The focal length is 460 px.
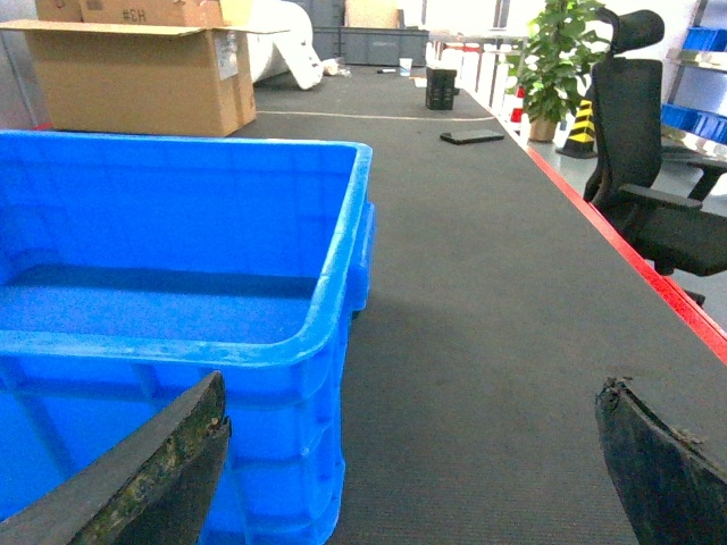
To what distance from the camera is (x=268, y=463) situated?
0.738 ft

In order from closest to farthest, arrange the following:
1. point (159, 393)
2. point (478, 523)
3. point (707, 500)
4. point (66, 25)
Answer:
point (707, 500)
point (159, 393)
point (478, 523)
point (66, 25)

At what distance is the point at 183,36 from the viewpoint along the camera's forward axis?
101.2cm

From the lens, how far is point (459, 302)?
52.8 cm

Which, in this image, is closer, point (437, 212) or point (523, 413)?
point (523, 413)

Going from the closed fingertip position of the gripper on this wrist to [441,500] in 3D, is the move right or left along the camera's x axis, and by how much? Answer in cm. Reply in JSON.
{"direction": "right", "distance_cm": 4.0}

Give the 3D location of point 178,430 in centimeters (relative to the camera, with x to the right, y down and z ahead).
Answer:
(-3.4, 2.6, 8.0)

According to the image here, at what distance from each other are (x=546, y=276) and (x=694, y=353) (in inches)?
7.26

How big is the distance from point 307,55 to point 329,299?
1.82m

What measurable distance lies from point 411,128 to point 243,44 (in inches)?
19.26

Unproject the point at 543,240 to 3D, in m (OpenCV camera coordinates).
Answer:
(0.262, -0.064, 0.694)

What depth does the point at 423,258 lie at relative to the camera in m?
0.62

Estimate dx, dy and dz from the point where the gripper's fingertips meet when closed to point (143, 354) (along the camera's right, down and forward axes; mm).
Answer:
(-99, 6, 80)

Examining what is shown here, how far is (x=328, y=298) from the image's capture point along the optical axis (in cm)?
22.4

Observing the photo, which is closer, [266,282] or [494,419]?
[494,419]

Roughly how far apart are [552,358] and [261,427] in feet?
1.08

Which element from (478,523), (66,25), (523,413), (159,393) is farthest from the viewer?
(66,25)

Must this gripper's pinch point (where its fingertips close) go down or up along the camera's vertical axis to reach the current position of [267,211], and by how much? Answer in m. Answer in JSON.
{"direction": "up", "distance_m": 0.097}

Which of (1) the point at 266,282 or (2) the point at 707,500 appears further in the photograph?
(1) the point at 266,282

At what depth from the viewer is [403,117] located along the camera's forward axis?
54.77 inches

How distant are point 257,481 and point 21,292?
0.43 m

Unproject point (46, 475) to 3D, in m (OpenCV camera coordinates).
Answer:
(-0.166, 0.099, 0.232)

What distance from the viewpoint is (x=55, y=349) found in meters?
0.18

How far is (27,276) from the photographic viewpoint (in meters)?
0.52

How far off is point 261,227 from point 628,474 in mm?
448

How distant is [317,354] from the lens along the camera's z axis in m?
0.20

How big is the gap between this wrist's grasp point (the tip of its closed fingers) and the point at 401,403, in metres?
0.30
